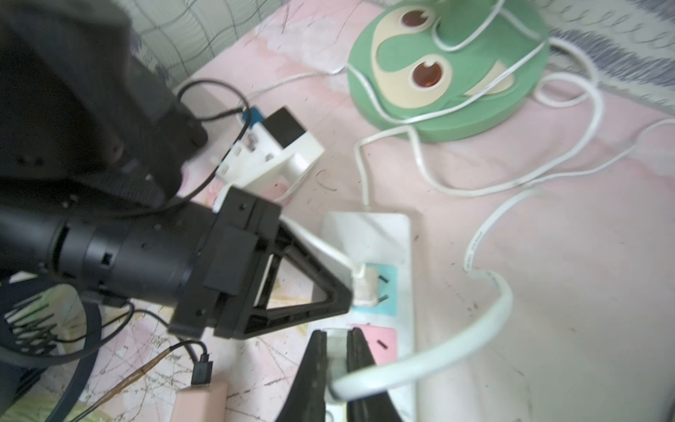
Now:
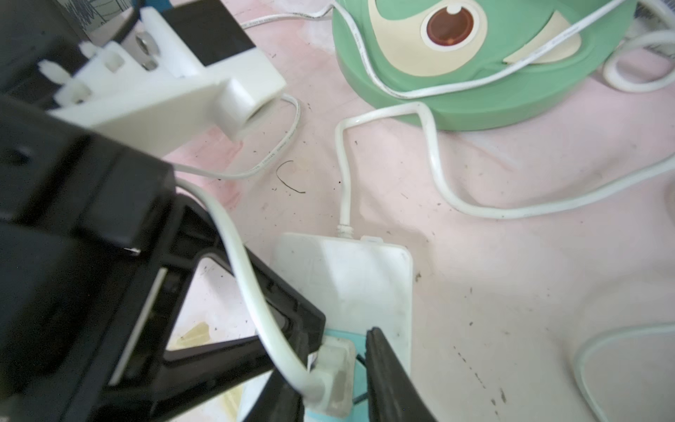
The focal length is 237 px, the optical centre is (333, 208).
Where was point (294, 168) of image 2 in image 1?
[327, 174]
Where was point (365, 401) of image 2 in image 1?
[386, 299]
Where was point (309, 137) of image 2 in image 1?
[336, 153]
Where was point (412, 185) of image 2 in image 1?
[410, 180]
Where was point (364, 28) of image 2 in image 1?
[370, 78]
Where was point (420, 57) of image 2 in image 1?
[410, 96]
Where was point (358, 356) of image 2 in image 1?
[380, 276]
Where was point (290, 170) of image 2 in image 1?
[325, 176]
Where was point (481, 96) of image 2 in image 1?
[450, 118]
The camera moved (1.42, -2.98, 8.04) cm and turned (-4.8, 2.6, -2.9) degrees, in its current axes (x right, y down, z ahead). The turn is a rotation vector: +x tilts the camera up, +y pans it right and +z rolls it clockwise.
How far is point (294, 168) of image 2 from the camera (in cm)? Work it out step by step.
Match in image 1: (327, 174)
Lens distortion: small
Without the rotation = (327, 174) rotated by (4.8, -2.6, 2.9) degrees = (318, 153)
Parallax in x = 318 - 294 = 24 px
Pixels from centre = 318 - 333 = -15 px
Depth = (focal length * move right - pixels from centre * move ahead) / parallax = (237 * 1.42 - (-15) * 8.04) / 24 = (336.54 - (-120.6)) / 24 = 457.14 / 24 = 19.0 cm
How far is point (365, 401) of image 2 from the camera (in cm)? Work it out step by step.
Match in image 1: (386, 299)
Lens distortion: small, but non-square pixels can throw off triangulation
Estimated depth ~ 10.7 cm
